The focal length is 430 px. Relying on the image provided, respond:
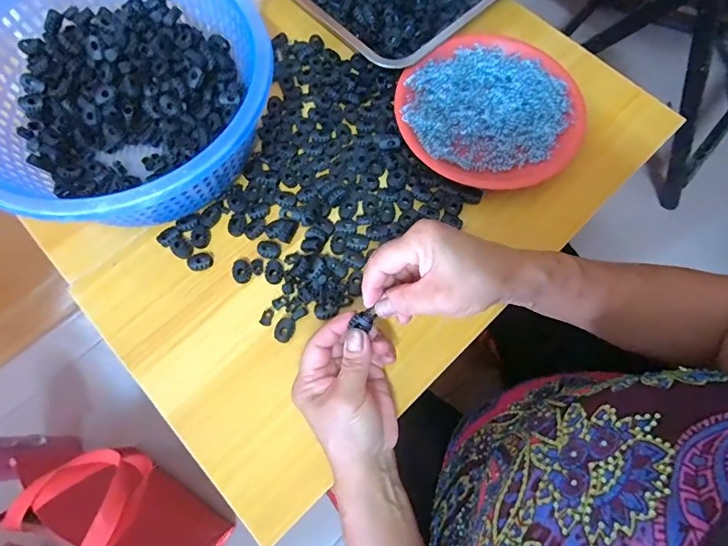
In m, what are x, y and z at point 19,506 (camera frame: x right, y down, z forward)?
(-0.414, 0.280, 0.534)

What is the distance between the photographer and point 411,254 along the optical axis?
0.977ft

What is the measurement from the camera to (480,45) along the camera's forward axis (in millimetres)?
473

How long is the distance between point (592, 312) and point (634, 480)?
0.140 m

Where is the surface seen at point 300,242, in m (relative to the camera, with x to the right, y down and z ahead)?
(-0.063, -0.030, 0.426)

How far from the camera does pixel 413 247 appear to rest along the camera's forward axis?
11.64 inches

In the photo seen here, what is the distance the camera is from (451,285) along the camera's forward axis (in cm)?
28.7

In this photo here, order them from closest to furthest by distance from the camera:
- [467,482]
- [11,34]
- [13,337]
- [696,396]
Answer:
1. [696,396]
2. [467,482]
3. [11,34]
4. [13,337]

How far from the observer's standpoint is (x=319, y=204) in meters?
0.428

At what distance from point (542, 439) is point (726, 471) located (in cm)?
8.9

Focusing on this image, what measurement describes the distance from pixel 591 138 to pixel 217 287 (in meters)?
0.412

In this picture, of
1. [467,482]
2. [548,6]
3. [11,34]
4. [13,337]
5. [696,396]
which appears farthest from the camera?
[548,6]

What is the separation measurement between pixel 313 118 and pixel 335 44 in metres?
0.103

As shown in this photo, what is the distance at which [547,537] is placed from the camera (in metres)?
0.219

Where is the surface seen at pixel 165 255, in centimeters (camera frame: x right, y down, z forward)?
(-19.0, -1.8, 42.0)

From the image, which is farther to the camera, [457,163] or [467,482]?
[457,163]

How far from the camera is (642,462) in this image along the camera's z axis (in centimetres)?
21.5

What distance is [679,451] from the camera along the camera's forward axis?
0.682 ft

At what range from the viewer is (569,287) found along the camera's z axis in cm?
30.8

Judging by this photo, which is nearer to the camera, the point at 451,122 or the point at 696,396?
the point at 696,396

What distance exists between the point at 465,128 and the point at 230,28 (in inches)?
10.18

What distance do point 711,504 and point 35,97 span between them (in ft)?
1.949
